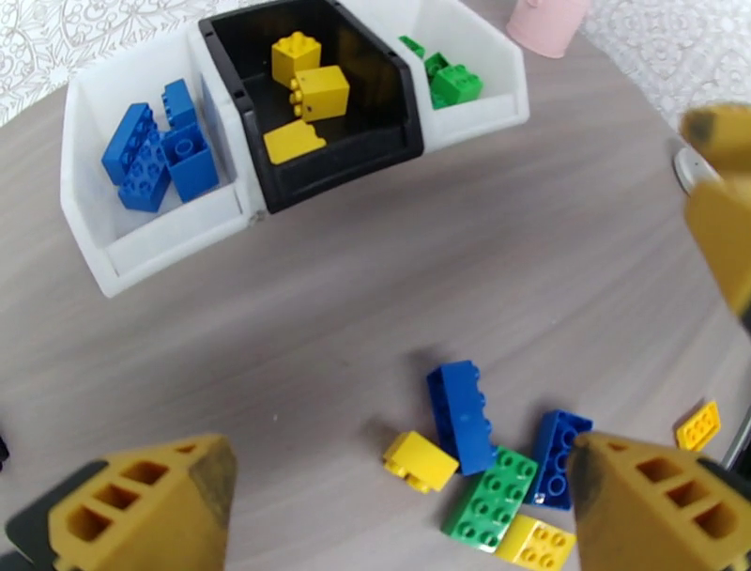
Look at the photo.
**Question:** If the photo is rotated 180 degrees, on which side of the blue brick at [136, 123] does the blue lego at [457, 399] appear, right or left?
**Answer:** left

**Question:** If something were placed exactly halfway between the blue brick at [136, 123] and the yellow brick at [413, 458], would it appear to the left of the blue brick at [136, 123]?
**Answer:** no

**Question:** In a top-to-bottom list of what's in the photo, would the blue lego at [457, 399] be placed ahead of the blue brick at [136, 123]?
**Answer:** no

